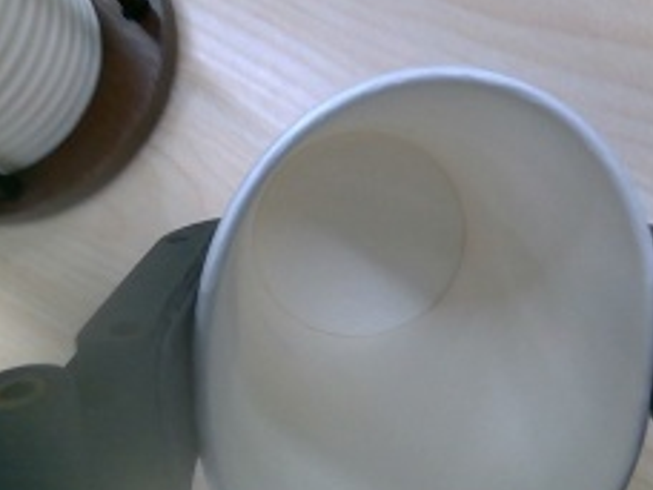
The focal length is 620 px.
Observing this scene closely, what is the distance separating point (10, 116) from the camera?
0.16 m

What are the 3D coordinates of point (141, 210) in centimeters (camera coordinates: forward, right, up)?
(18.9, -5.5, 1.0)

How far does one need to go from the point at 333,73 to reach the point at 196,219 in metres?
0.06

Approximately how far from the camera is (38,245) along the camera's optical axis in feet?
0.63

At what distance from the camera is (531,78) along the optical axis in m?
0.18

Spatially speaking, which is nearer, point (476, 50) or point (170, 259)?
point (170, 259)

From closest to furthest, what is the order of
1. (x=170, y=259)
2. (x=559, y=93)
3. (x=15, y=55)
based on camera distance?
(x=170, y=259), (x=15, y=55), (x=559, y=93)

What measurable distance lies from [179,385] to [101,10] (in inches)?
5.87

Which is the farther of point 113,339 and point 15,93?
point 15,93

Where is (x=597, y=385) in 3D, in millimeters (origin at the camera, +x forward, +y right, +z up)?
(91, 40, -21)

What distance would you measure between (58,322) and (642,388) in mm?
161

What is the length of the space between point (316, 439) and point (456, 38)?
12.9cm

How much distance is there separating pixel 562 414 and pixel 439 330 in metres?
0.05

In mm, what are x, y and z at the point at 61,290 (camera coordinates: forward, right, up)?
(189, -78, -13)

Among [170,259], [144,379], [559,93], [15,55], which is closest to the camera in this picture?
[144,379]

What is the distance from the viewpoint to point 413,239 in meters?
0.15

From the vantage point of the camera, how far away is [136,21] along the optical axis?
0.18 m

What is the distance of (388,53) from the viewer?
185 millimetres

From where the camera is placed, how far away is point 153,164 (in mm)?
190

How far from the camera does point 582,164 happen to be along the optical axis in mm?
84

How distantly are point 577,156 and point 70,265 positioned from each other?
0.15 metres

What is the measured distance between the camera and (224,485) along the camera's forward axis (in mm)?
77

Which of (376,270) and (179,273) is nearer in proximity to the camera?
(179,273)
